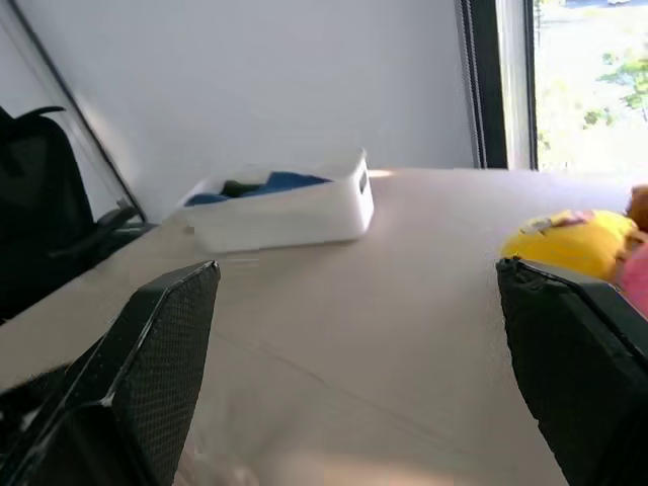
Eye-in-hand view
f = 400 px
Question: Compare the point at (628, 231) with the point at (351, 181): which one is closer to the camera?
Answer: point at (628, 231)

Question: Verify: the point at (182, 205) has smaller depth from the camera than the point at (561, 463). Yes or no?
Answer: no

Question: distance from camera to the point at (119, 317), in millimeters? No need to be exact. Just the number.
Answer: 69

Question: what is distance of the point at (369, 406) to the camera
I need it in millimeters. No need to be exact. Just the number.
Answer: 287

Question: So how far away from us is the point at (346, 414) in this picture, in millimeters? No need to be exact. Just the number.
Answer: 288

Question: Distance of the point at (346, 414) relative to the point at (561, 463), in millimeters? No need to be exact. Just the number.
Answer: 231

